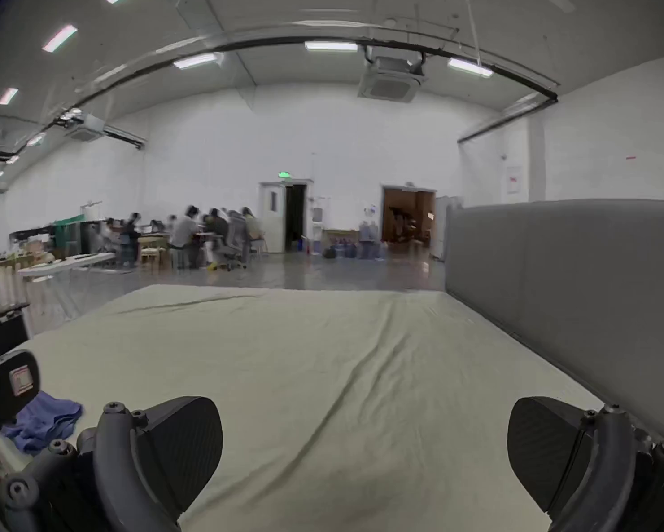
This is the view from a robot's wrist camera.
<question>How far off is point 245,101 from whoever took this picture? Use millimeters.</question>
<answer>About 6064 millimeters.</answer>
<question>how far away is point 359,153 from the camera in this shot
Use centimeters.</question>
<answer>The depth is 683.9 centimeters.</answer>
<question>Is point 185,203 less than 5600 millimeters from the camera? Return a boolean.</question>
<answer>False</answer>
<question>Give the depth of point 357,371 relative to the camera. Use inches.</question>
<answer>It's 24.8 inches away.</answer>
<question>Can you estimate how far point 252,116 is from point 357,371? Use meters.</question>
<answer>8.074 meters</answer>
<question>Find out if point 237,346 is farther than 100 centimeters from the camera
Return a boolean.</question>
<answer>False</answer>
